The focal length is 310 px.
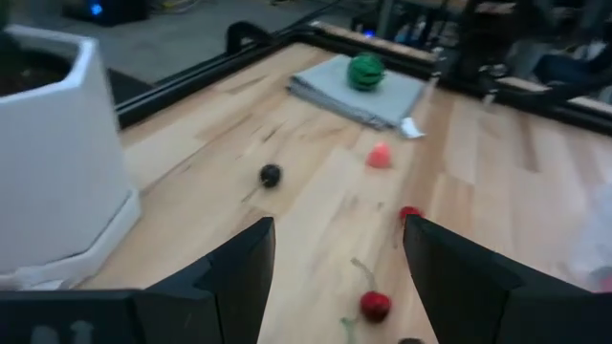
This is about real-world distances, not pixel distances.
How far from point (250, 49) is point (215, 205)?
0.39 m

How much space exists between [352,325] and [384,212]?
128 mm

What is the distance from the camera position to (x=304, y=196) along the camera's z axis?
0.32 meters

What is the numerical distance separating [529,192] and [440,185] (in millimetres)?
121

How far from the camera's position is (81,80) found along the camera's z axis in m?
0.17

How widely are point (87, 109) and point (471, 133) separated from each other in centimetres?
48.8

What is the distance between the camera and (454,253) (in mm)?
75

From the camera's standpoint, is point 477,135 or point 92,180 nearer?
point 92,180

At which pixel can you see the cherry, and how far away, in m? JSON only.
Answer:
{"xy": [373, 305], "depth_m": 0.229}

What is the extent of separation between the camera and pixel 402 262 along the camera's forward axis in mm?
278

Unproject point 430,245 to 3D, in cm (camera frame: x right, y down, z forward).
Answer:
(3.4, 1.9, 8.5)

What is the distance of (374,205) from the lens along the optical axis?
1.079 ft

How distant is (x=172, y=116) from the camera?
405 millimetres

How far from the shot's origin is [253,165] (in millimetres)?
351

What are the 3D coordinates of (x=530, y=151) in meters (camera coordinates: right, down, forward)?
(0.334, -0.036, 0.464)

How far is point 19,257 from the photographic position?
188 mm

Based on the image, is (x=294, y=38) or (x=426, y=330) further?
(x=294, y=38)

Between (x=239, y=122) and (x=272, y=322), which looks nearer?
(x=272, y=322)
